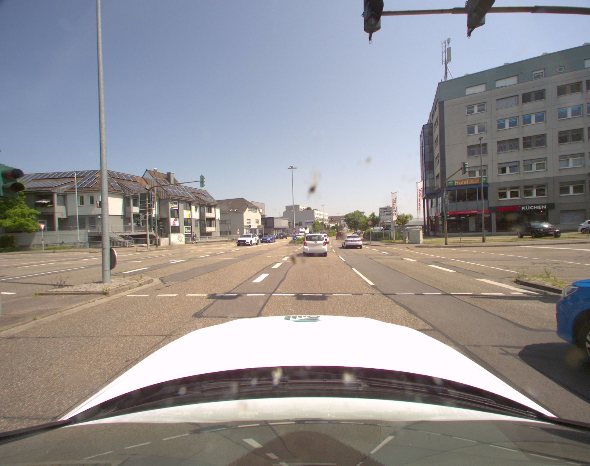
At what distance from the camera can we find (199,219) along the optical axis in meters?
46.9

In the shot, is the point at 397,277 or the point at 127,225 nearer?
the point at 397,277

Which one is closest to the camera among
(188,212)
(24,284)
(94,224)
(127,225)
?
(24,284)

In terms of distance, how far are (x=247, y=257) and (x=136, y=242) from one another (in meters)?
30.3

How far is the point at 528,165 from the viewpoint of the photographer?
29.6 meters

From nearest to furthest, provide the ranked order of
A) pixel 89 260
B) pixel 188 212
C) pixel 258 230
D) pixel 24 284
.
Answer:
pixel 24 284, pixel 89 260, pixel 188 212, pixel 258 230

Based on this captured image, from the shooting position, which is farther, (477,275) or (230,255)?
(230,255)

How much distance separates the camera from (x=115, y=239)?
95.6ft

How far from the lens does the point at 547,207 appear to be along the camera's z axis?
28518 mm

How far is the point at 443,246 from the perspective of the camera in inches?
808

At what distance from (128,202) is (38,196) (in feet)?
32.2

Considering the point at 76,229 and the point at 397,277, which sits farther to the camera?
the point at 76,229

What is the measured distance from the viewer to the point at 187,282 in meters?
7.08

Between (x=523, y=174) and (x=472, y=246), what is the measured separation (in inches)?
785

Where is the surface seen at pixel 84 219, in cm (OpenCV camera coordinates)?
(-2980, -169, 3063)

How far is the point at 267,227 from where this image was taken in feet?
257

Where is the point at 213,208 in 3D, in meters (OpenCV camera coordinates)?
(-19.71, -5.24, 51.00)

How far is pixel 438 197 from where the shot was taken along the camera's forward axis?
36730 mm

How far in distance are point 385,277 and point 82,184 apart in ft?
138

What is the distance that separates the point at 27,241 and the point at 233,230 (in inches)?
1500

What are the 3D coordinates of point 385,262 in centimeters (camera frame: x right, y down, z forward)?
(450, 155, 1144)

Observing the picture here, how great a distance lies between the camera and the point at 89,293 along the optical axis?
5662 millimetres

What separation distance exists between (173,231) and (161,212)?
14.0 ft
